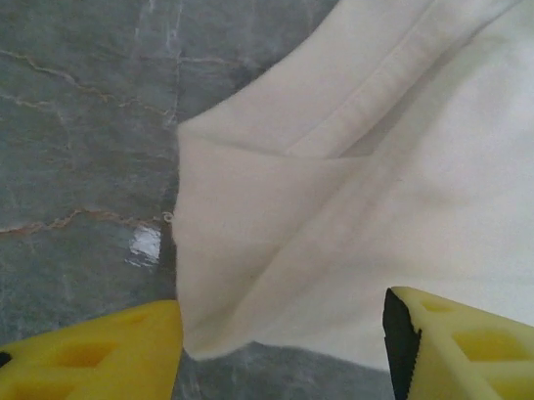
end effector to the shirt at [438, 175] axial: 26 mm.
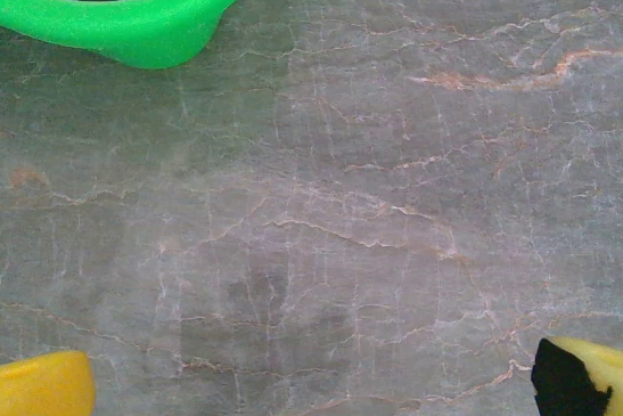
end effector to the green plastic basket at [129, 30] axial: 90 mm.
